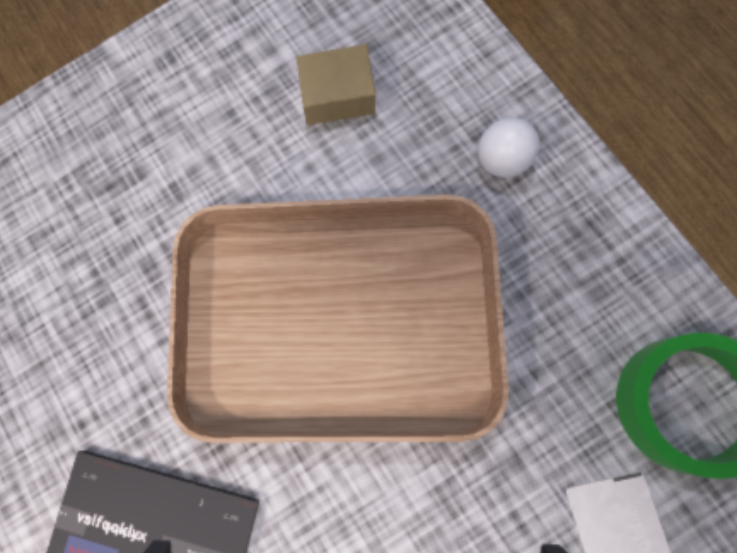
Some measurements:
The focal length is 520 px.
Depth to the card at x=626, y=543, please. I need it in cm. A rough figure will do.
Its depth is about 36 cm.

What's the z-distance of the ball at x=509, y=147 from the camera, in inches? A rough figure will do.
The ball at x=509, y=147 sits about 15 in away.

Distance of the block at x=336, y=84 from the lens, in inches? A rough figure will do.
The block at x=336, y=84 sits about 16 in away.

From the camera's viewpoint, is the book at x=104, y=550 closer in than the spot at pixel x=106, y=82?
yes

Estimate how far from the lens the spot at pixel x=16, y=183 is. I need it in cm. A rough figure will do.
About 42 cm.

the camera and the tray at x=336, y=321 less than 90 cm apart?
yes

